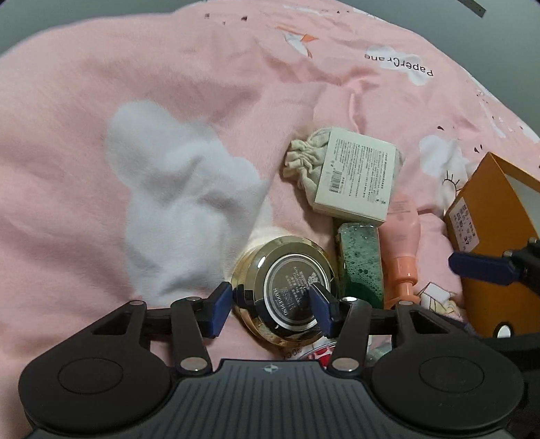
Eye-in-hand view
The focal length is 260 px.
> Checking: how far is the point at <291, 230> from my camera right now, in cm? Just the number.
19.1
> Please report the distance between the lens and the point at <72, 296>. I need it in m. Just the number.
0.066
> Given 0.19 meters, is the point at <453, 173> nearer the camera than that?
nope
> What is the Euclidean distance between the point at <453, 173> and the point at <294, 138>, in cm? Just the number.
23.5
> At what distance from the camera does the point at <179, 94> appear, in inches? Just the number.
5.3
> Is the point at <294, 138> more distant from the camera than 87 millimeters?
yep
